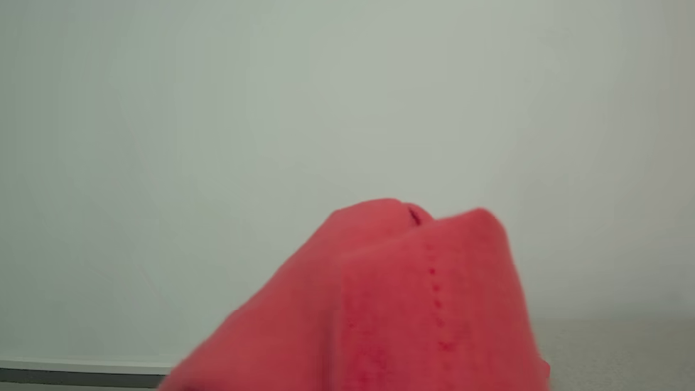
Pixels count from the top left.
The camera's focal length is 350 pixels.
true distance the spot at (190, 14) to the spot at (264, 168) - 29.7 centimeters
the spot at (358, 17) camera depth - 66.5 centimeters
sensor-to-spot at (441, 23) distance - 65.9 centimeters
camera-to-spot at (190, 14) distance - 67.4 centimeters
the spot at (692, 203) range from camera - 69.3 centimeters
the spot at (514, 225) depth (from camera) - 72.8 centimeters
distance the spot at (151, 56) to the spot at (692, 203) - 117.3 centimeters
